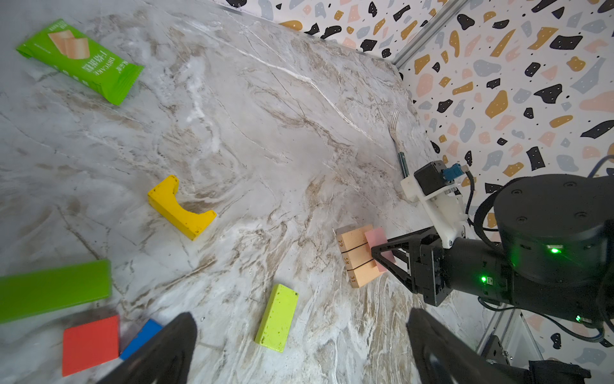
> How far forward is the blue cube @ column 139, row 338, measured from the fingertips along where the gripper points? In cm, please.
5.2 centimetres
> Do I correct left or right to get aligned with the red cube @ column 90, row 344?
Left
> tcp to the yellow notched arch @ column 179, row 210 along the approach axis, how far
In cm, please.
12.4 centimetres
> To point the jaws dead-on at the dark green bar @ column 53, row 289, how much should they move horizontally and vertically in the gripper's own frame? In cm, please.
18.6 centimetres to the left, 3.9 centimetres down
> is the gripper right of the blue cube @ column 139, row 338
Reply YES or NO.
YES
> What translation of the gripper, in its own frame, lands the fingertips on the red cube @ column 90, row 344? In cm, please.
15.9 centimetres to the left, 7.4 centimetres down, 4.0 centimetres forward
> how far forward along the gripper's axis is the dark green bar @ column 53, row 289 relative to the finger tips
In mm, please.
58 millimetres
